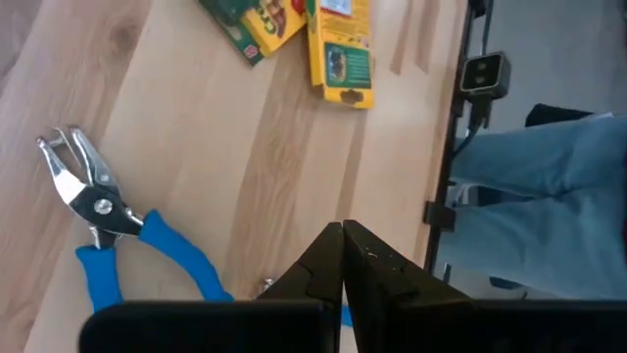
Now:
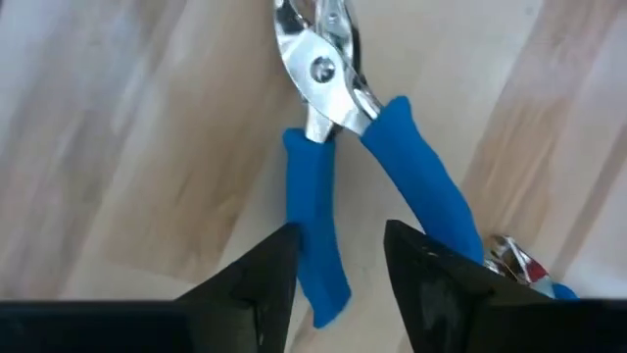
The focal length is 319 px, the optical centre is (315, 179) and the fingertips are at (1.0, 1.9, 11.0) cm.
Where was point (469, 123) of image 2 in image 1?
[222, 205]
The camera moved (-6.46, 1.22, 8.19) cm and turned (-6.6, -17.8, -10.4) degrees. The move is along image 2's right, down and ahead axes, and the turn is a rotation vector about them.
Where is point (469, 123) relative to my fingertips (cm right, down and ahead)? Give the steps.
Same point in image 1: (222, 205)
Lens distortion: small
Corrected for the turn = (222, 205) rotated by (6.6, 17.8, 10.4) degrees = (323, 160)
Shift in x = 323 - 469 = -146 px
Pixels from centre = 323 - 315 = 8 px
Depth = (focal length * move right - pixels from centre * move ahead) / shift = (319 * (-6.46) - 8 * 8.19) / (-146) = (-2060.74 - 65.52) / (-146) = -2126.26 / (-146) = 14.6 cm
Right of the camera = (x - centre x) * depth / focal length = (469 - 315) * 14.6 / 319 = 7.0 cm
Down from the camera = (y - centre y) * depth / focal length = (123 - 179) * 14.6 / 319 = -2.6 cm
Offset = (right, down, depth) - fingertips = (7.0, -2.6, 14.6) - (1.0, 1.9, 11.0) = (6.0, -4.5, 3.6) cm
Between the fingers? no
